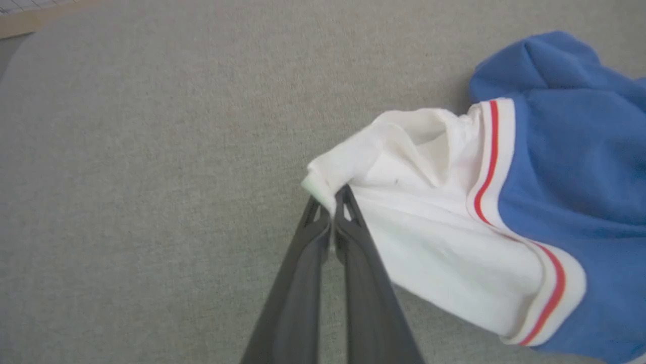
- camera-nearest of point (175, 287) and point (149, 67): point (175, 287)
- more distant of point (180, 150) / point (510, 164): point (180, 150)
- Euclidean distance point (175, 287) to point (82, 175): 4.5 inches
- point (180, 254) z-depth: 6.2 inches
